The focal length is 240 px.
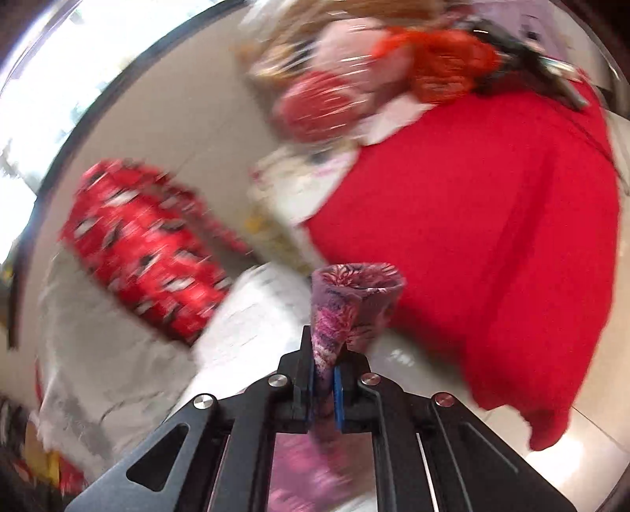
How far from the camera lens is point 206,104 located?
0.444 m

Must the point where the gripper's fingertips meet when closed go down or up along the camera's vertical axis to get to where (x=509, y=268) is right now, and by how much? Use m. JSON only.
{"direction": "up", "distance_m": 0.037}

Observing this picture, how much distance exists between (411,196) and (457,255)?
0.296 ft

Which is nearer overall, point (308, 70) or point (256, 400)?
point (256, 400)

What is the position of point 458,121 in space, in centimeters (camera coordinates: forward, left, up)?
(24.5, -19.1, 20.2)

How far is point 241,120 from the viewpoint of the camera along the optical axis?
1.673 ft

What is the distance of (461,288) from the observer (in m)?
0.170

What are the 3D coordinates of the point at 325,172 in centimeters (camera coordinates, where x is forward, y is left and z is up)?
(35.8, -0.9, 15.0)

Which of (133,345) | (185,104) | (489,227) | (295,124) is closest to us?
(489,227)

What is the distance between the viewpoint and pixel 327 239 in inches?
11.84

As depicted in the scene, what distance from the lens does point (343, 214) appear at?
297 millimetres

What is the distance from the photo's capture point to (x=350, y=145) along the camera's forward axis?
0.345 meters

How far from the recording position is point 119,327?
23.4 cm

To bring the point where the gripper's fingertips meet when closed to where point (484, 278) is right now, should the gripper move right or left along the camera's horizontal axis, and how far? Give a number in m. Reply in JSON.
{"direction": "right", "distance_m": 0.129}

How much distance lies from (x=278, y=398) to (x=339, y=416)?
0.068 ft

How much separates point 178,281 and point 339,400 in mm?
340

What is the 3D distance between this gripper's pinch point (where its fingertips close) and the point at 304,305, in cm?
13.8

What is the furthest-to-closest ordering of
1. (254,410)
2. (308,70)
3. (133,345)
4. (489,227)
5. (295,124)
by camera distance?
1. (295,124)
2. (308,70)
3. (133,345)
4. (489,227)
5. (254,410)

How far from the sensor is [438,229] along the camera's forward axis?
8.05 inches

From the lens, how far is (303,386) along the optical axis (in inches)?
3.00

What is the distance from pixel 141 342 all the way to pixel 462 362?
1.207 ft

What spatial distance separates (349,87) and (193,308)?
422 millimetres

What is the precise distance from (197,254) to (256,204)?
9.22 inches

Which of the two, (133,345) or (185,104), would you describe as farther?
(185,104)

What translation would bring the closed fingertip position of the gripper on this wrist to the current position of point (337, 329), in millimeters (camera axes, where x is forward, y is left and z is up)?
(-47, -5, 16)

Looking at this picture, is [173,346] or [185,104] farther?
[185,104]

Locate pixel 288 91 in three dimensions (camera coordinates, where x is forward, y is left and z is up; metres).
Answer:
(0.310, 0.049, 0.282)
